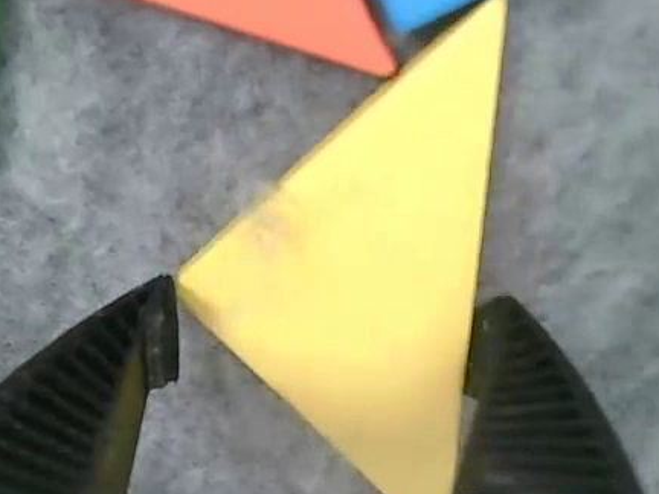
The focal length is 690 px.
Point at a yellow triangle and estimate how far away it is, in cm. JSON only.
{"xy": [336, 287], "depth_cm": 10.8}
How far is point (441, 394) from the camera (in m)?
0.113
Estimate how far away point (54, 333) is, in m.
0.131
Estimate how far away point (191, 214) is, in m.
0.115
